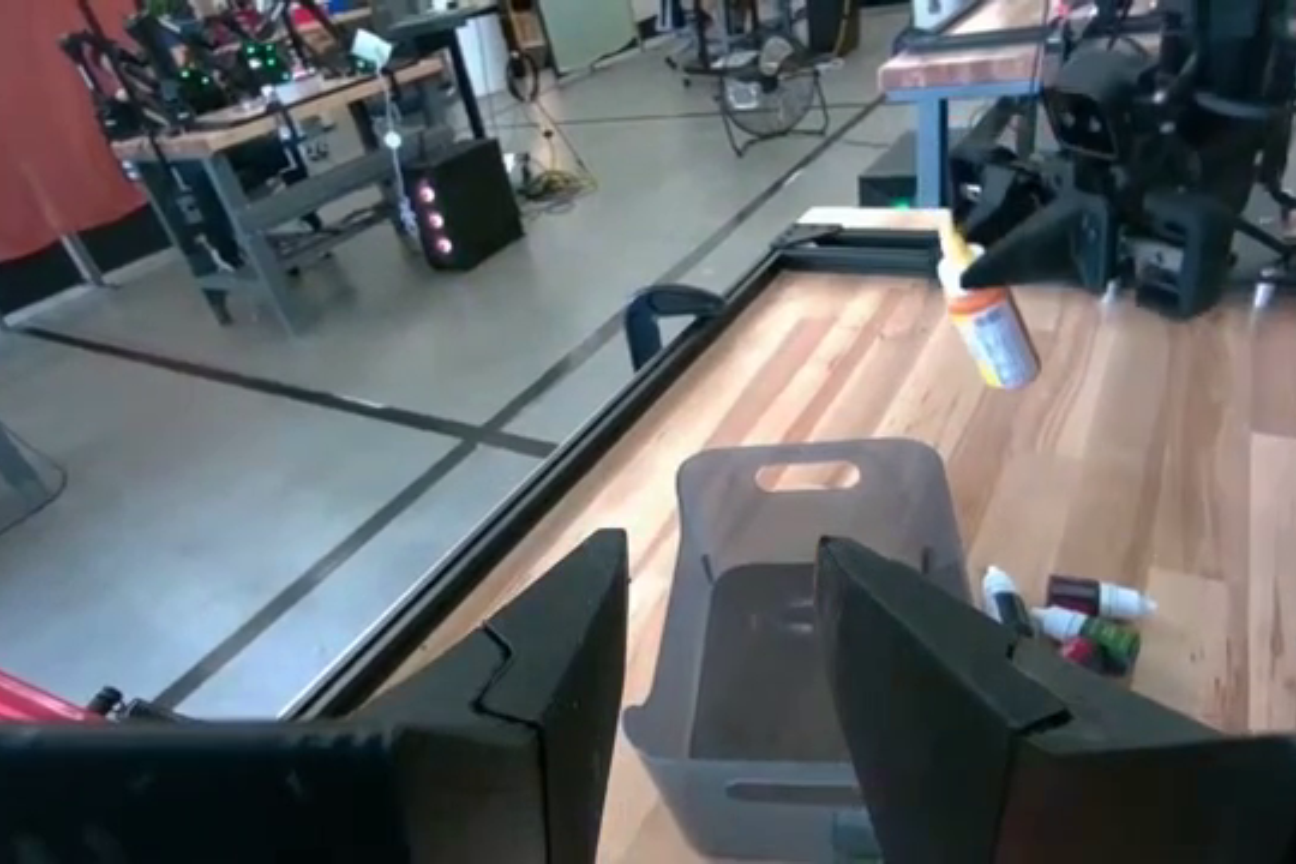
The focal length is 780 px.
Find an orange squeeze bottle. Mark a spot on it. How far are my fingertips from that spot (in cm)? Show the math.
Where the fingertips would meet: pixel (737, 573), depth ≈ 11.0 cm
Orange squeeze bottle: pixel (994, 334), depth ≈ 43.5 cm
Ahead = object depth - fingertip depth = 43.5 - 11.0 = 32.5 cm
Right of the fingertips ≈ 17.5 cm
Down from the fingertips ≈ -7.7 cm
Total distance = √(ahead² + right² + down²) = √(32.5² + 17.5² + (-7.7)²) = 37.7 cm
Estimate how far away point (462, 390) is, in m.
2.60
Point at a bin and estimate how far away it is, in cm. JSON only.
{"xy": [762, 654], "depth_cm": 41.2}
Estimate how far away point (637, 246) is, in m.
3.41
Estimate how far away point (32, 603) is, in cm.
201.0
